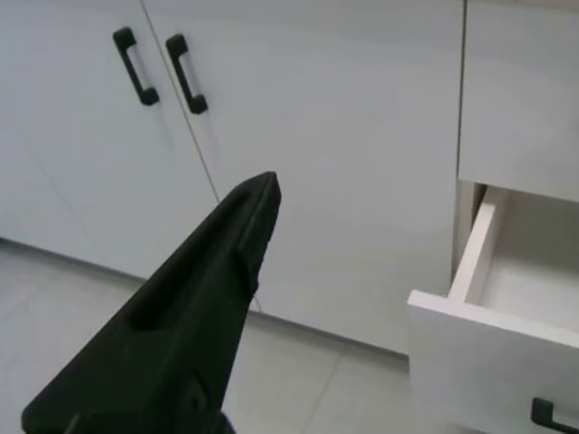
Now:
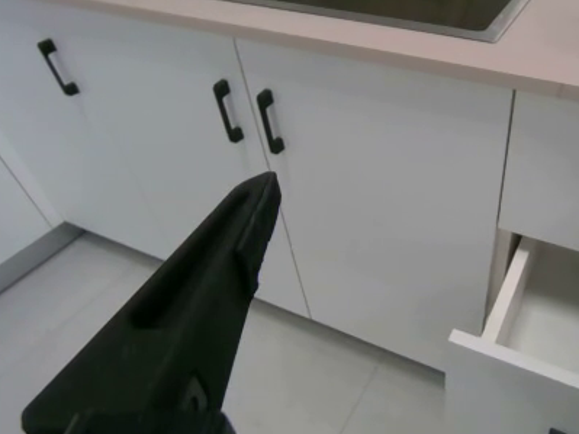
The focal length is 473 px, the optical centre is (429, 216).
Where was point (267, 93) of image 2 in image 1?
[179, 39]
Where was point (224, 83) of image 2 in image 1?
[126, 31]
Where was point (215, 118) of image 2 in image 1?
[122, 78]
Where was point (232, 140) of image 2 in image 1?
[145, 103]
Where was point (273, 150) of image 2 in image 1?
[194, 110]
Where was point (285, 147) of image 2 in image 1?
[207, 105]
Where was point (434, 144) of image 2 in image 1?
[378, 81]
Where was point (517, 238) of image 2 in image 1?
[481, 190]
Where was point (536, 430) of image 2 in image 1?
[518, 400]
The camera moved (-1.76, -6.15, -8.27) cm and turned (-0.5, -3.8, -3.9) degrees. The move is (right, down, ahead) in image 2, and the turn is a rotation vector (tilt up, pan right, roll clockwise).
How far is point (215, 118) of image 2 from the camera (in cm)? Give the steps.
In image 1: (122, 78)
Lens distortion: small
Without the rotation = (122, 78) rotated by (0.5, 3.8, 3.9) degrees = (174, 60)
Shift in y = 60 - 118 = -58 px
Pixels from centre = 60 - 216 = -156 px
Depth = (focal length * move down - pixels from centre * move ahead) / shift = (473 * (-6.15) - (-156) * (-8.27)) / (-58) = (-2908.95 - 1290.12) / (-58) = -4199.07 / (-58) = 72.4 cm
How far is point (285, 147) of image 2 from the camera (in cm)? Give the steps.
In image 1: (207, 105)
Lens distortion: small
Without the rotation = (207, 105) rotated by (0.5, 3.8, 3.9) degrees = (252, 90)
Shift in y = 90 - 147 = -57 px
Pixels from centre = 90 - 216 = -126 px
Depth = (focal length * move down - pixels from centre * move ahead) / shift = (473 * (-6.15) - (-126) * (-8.27)) / (-57) = (-2908.95 - 1042.02) / (-57) = -3950.97 / (-57) = 69.3 cm
